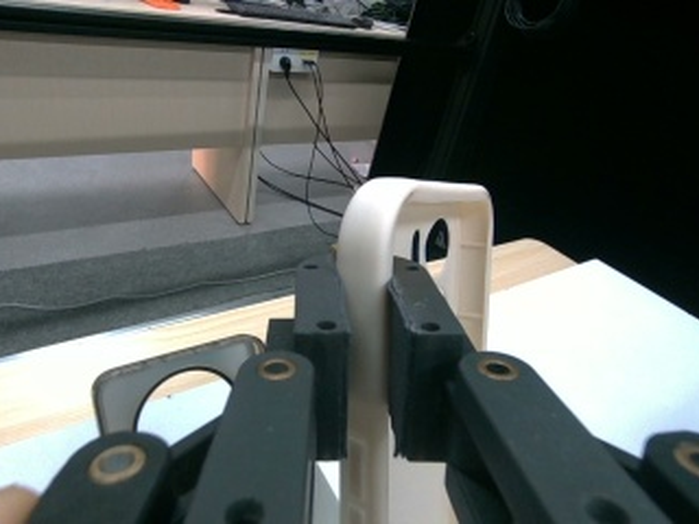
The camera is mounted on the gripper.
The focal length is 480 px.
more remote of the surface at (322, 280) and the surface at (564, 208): The surface at (564, 208)
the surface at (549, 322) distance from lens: 1.7 feet
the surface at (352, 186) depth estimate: 7.6 feet
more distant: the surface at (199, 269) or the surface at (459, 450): The surface at (199, 269)
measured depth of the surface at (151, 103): 4.7 feet
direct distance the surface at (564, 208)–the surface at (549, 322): 2.7 feet
